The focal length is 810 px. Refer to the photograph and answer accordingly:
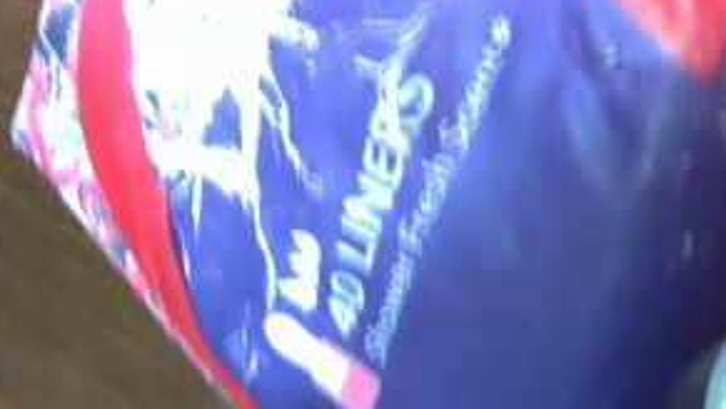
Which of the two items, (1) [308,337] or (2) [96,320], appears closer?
(1) [308,337]

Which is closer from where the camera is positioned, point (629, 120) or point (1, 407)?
point (629, 120)

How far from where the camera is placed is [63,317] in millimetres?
258

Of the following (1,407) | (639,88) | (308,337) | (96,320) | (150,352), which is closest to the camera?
(639,88)

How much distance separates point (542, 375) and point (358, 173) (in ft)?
0.091

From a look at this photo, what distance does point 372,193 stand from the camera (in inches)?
3.29

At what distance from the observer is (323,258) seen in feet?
0.289

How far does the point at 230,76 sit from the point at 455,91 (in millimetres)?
31

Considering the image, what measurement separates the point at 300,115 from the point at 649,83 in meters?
0.038

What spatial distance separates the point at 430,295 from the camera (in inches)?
3.16

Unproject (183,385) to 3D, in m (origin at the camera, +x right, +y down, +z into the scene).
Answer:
(-0.044, 0.046, 0.214)

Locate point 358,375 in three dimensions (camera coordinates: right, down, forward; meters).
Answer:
(0.000, 0.018, 0.087)

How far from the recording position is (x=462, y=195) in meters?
0.077

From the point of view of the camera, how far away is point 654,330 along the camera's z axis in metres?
0.072

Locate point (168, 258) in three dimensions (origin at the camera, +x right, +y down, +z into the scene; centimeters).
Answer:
(-2.4, 0.7, 10.7)

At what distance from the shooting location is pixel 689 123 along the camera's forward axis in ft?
0.223

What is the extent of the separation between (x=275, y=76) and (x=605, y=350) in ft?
0.152

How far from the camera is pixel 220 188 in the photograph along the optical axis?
9.9 cm

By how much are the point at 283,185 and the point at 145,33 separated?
0.034 metres

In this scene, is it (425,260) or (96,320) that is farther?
(96,320)

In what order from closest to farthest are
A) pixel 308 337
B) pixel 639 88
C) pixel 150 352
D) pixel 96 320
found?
pixel 639 88 < pixel 308 337 < pixel 150 352 < pixel 96 320

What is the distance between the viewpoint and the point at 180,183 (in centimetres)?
10.4
